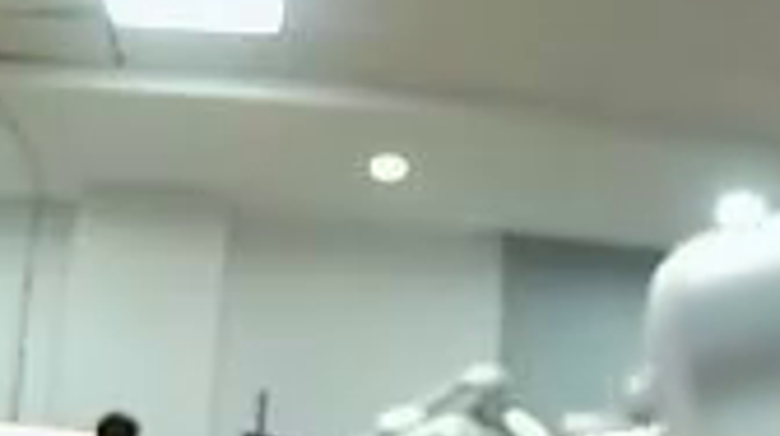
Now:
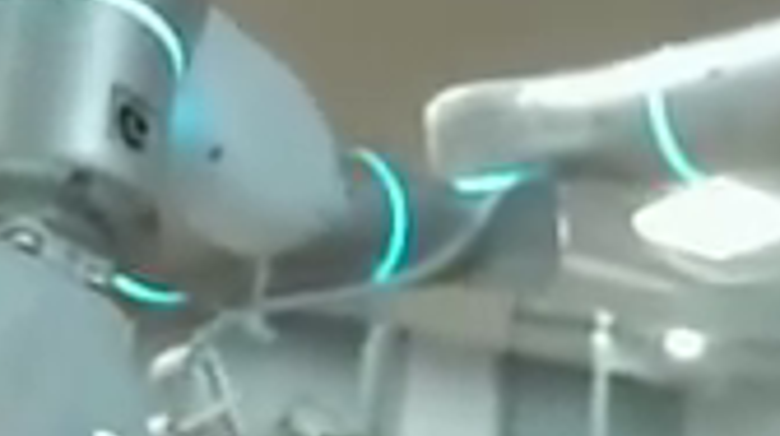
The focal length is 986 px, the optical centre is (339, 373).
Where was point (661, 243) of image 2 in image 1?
out of view
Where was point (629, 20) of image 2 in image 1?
out of view
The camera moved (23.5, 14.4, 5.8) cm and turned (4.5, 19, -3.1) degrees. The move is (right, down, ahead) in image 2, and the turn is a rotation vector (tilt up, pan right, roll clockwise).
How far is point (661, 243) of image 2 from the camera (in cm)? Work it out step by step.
Match in image 1: out of view, so can't triangulate
Depth ≈ 439.7 cm
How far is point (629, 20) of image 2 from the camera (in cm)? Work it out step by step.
Match in image 1: out of view, so can't triangulate
Depth ≈ 280.5 cm
